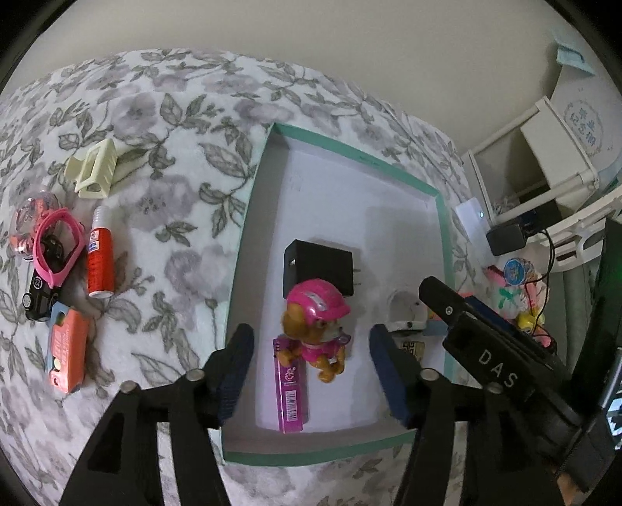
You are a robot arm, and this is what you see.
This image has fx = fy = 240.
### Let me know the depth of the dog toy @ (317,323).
around 137mm

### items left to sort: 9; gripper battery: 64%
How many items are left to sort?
9 items

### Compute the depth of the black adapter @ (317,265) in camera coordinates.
around 178mm

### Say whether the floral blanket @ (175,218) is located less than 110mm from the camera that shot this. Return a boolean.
false

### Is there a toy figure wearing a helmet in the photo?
Yes, there is.

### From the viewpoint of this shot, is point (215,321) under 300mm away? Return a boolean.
true

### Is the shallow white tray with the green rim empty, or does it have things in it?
It has things in it.

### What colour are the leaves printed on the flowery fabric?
Grey

